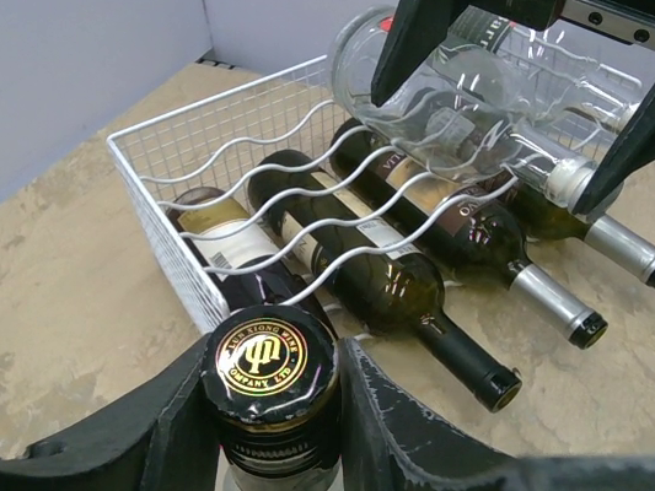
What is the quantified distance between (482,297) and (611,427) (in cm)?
13.9

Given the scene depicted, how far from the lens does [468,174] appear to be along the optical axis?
40.3 centimetres

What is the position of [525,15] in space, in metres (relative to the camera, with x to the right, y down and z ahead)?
(0.089, -0.104, 0.245)

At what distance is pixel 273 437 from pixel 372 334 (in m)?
0.32

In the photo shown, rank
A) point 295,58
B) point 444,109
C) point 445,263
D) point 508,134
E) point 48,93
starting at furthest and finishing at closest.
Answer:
point 295,58, point 48,93, point 445,263, point 444,109, point 508,134

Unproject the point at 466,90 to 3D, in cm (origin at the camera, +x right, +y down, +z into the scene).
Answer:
(9.6, -10.8, 37.5)

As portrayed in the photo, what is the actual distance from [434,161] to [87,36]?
1.604ft

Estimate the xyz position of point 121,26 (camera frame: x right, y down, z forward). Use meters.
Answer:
(-0.271, -0.287, 0.690)

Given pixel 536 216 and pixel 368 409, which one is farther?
pixel 536 216

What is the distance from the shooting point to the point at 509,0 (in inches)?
9.61

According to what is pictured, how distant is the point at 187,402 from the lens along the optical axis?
3.77 inches

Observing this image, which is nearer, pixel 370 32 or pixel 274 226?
pixel 370 32

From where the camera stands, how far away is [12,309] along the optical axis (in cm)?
48.1

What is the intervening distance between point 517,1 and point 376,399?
215 mm

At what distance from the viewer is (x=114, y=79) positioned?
27.70 inches

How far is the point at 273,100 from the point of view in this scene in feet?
2.36

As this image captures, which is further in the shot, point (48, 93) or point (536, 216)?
point (48, 93)

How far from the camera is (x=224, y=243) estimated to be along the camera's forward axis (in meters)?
0.41

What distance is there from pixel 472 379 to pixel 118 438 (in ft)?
1.02

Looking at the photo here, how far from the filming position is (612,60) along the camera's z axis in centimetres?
59.4

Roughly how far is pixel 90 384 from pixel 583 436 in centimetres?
37.7

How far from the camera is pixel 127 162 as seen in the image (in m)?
0.38

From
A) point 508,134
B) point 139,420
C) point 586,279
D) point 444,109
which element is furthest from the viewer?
point 586,279
